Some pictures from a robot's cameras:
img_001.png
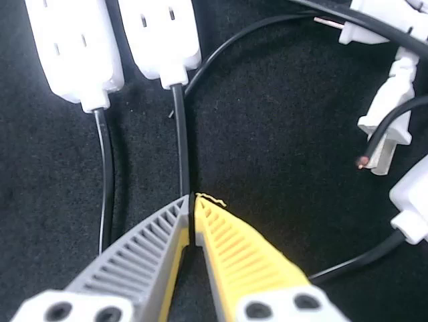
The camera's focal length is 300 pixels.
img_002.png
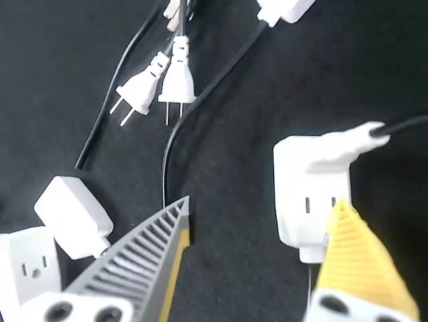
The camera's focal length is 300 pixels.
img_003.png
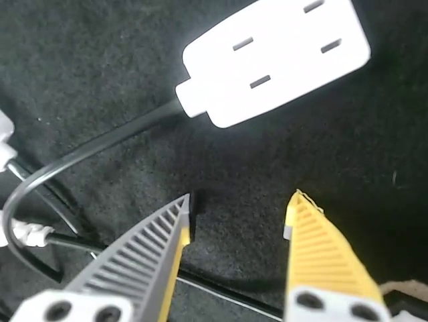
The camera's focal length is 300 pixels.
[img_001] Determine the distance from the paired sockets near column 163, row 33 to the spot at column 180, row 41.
0.7 centimeters.
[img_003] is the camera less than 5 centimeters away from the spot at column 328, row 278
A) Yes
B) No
B
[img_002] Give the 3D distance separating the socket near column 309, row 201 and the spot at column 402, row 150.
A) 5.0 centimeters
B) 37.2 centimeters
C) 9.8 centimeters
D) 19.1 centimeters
A
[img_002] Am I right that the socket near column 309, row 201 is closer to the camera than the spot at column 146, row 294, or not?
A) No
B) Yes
A
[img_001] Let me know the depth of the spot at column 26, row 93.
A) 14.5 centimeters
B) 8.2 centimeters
A
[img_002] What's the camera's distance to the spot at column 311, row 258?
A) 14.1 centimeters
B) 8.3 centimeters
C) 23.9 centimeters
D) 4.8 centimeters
A
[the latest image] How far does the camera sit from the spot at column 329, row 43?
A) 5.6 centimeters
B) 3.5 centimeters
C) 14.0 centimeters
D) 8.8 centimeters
D
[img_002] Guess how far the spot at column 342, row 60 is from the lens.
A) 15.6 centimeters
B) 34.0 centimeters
A
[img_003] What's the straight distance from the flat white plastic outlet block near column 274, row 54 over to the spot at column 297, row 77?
1.0 centimeters.
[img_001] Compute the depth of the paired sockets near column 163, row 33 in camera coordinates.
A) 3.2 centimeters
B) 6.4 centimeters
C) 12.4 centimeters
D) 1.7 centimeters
C
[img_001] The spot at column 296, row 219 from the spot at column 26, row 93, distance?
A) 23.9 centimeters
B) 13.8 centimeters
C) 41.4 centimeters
B
